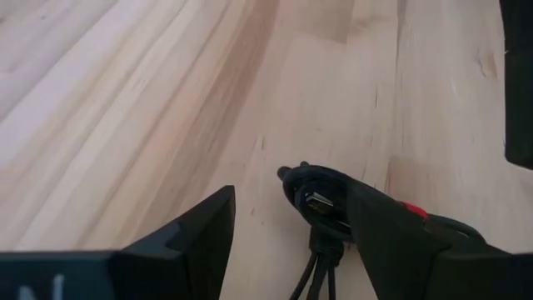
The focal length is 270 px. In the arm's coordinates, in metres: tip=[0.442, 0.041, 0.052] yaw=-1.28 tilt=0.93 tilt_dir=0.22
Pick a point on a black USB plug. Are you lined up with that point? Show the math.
Black USB plug: at (315, 200)
Spot straight below the gripper: (277, 237)
Gap right in the image ≈ 0.013 m
Gap up in the image ≈ 0.008 m
Image right, in the arm's axes = (cos(yaw), sin(yaw)) = (cos(-1.28), sin(-1.28)) = (0.287, -0.958)
Image up, in the arm's axes = (-sin(yaw), cos(yaw)) = (0.958, 0.287)
Move = gap right × image right + gap up × image up = 0.013 × (0.287, -0.958) + 0.008 × (0.958, 0.287) = (0.011, -0.010) m
Target = tip + move = (0.442, 0.041) + (0.011, -0.010) = (0.453, 0.031) m
Length of the move = √(0.011² + (-0.010)²) = 0.015 m
Lined up (within 0.02 m)? 0.015 < 0.02, so yes
